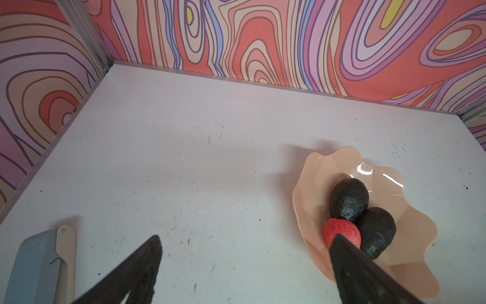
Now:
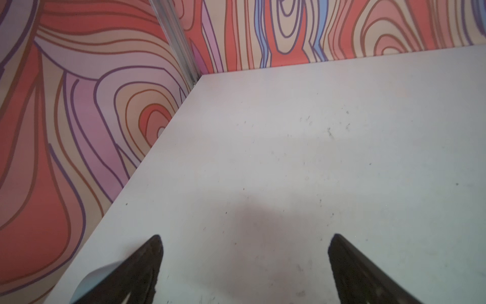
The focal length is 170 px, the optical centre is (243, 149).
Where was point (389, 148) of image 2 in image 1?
[235, 152]
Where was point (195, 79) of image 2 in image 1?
[106, 64]
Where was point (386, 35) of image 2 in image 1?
[260, 70]
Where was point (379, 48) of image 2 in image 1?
[257, 77]
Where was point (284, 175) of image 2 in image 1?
[176, 167]
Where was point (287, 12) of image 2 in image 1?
[193, 34]
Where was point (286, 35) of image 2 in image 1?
[194, 50]
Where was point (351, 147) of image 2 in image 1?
[218, 150]
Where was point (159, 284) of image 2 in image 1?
[83, 239]
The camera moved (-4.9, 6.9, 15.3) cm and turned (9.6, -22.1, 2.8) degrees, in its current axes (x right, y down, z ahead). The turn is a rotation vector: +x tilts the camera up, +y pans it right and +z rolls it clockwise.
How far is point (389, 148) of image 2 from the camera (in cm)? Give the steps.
Same point in image 1: (235, 152)
Lens distortion: small
Corrected for the turn = (235, 152) rotated by (-9.6, 22.1, -2.8) degrees = (304, 181)
Parallax in x = 304 - 389 = -85 px
Pixels from centre = 304 - 243 = 61 px
Depth = (focal length * move right - pixels from centre * move ahead) / parallax = (170 * (-4.9) - 61 * 15.3) / (-85) = (-833 - 933.3) / (-85) = -1766.3 / (-85) = 20.8 cm
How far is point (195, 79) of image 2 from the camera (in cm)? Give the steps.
Same point in image 1: (106, 64)
Lens distortion: small, but non-square pixels can throw off triangulation
Estimated depth: about 50.3 cm
